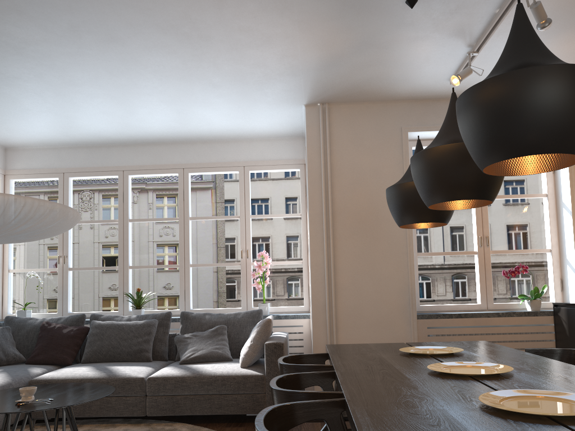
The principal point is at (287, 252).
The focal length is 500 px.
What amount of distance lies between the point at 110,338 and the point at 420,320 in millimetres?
2873

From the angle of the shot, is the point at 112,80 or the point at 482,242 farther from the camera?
the point at 482,242

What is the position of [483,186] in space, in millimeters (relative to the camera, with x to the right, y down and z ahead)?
(813, -277, 2058)

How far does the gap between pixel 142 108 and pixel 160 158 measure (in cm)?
106

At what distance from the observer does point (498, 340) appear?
4416mm

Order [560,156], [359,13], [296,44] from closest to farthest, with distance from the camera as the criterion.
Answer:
[560,156], [359,13], [296,44]

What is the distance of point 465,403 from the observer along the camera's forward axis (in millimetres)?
1572

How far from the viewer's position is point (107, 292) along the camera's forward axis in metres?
61.1

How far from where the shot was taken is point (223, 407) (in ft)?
12.8

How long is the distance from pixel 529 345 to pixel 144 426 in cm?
336

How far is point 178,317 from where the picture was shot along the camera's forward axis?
529cm

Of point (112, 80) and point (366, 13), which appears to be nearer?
point (366, 13)

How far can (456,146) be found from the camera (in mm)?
2038

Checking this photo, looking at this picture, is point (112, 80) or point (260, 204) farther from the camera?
point (260, 204)

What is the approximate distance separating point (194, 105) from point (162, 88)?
451 millimetres

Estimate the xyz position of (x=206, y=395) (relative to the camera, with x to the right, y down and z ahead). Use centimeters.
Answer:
(-64, 113, 392)

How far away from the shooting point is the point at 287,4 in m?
3.01

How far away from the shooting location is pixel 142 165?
5635mm

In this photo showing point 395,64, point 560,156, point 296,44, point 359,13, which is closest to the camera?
point 560,156

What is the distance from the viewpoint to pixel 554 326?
4390 millimetres

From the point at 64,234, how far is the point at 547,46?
16.5 feet

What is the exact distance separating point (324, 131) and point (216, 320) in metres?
2.08

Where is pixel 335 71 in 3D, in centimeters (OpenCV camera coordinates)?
(38, -145, 396)
